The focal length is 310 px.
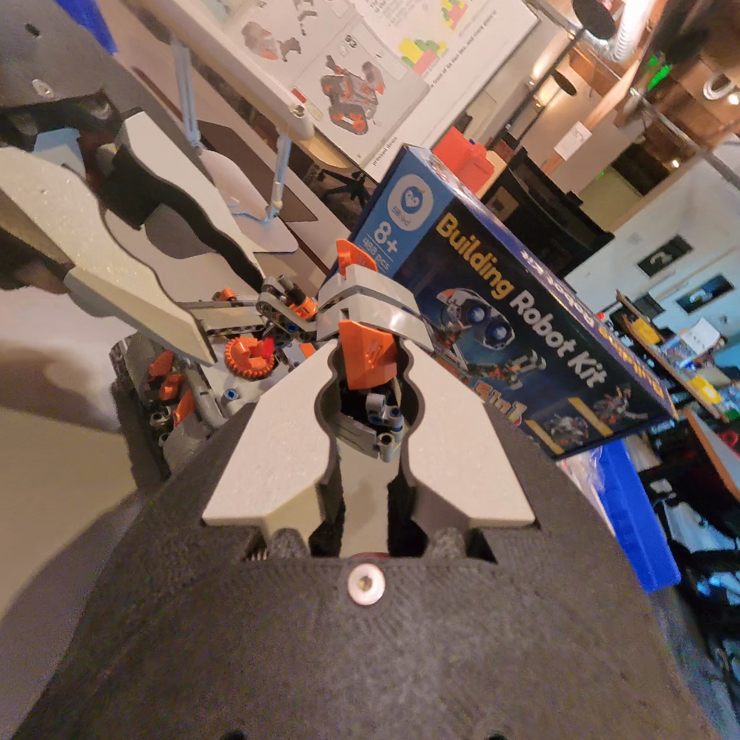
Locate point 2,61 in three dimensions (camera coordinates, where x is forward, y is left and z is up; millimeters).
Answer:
(108, 127, 107)

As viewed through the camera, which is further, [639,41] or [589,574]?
[639,41]

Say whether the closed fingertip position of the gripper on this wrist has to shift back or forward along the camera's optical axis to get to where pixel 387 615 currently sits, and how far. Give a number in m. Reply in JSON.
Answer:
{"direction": "back", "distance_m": 0.106}

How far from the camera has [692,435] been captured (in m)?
2.13

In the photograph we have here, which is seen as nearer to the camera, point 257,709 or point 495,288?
point 257,709

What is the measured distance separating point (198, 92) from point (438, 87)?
548mm

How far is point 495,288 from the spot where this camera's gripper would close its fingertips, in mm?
182

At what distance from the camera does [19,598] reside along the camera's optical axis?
162mm

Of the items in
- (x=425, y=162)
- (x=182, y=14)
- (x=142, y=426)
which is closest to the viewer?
(x=142, y=426)

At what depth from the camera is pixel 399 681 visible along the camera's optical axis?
4.0 cm

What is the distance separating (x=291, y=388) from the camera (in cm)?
9.8

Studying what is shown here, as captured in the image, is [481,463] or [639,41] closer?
[481,463]

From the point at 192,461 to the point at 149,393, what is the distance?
0.16 meters

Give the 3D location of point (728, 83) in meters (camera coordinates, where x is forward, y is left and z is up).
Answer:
(4.157, -4.802, 3.837)

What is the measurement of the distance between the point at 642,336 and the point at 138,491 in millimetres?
4520

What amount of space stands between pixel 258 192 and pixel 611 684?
0.63 meters

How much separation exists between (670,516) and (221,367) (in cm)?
367.7

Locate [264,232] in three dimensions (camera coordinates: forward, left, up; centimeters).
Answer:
(46.2, 15.7, 20.4)

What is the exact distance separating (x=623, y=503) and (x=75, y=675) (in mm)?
601

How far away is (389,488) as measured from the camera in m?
0.33

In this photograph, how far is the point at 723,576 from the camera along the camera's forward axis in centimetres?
245.3

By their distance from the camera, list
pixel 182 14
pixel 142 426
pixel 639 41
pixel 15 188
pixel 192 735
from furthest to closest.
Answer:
pixel 639 41 → pixel 182 14 → pixel 142 426 → pixel 15 188 → pixel 192 735

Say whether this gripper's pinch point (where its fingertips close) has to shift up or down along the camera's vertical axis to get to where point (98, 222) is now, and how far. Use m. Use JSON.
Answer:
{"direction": "up", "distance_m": 0.044}

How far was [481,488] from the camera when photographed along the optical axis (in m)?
0.07

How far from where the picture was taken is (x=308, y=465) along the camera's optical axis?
74 millimetres

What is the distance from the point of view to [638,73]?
3927mm

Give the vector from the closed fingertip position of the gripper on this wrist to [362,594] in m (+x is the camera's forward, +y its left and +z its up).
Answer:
(-0.102, 0.002, -0.051)
